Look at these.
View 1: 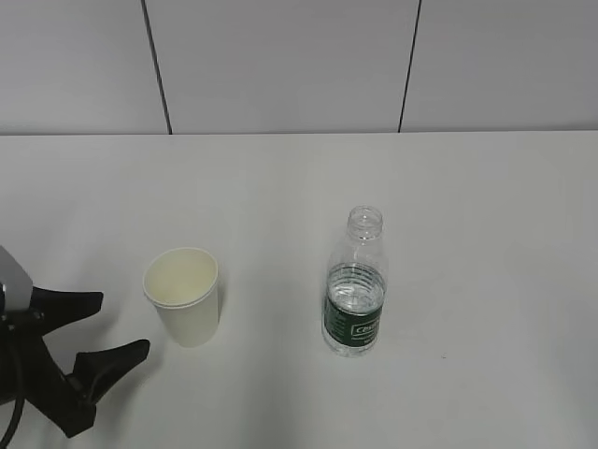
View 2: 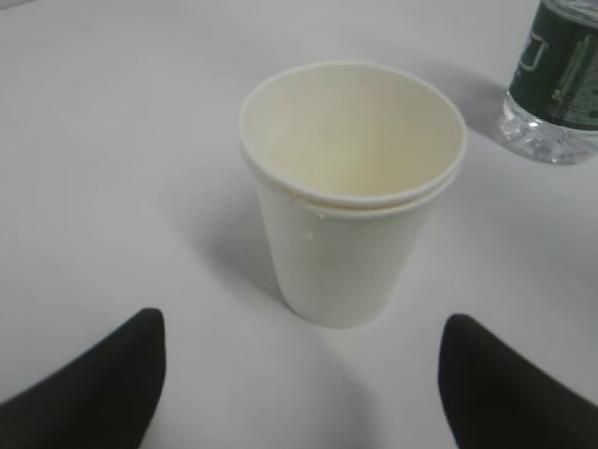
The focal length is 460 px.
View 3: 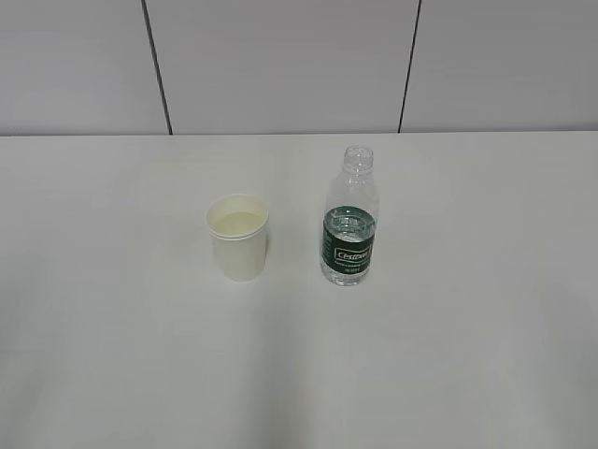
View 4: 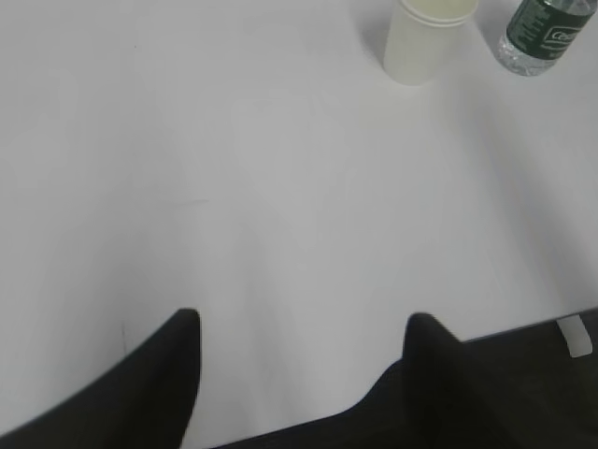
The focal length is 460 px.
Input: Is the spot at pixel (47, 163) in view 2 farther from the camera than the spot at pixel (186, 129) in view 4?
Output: no
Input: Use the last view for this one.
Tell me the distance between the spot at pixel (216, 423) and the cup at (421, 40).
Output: approx. 33.4 cm
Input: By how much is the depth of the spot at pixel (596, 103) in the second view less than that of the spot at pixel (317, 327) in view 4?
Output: 9.5 cm
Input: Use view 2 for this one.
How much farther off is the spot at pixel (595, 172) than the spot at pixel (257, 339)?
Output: approx. 7.2 cm
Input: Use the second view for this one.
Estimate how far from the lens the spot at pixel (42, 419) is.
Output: approx. 6.8 cm
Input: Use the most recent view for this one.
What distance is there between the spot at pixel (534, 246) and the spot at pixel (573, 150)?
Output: approx. 11.6 cm
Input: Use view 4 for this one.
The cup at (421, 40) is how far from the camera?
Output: approx. 39.3 cm
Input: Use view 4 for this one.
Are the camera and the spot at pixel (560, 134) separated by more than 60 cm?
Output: no
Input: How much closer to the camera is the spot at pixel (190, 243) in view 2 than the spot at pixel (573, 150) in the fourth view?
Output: 20.7 cm
